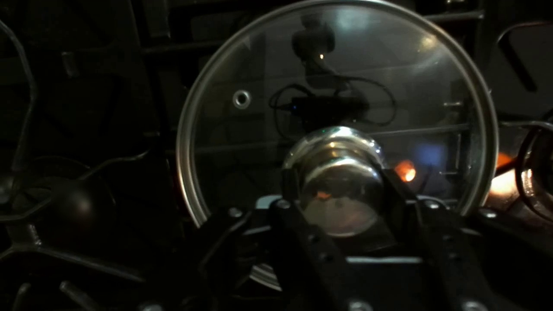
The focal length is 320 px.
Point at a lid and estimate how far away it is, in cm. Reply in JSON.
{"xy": [348, 64], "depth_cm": 18.7}
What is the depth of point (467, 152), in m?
0.197
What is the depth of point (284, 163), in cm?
17.8
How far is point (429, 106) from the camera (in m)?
0.192
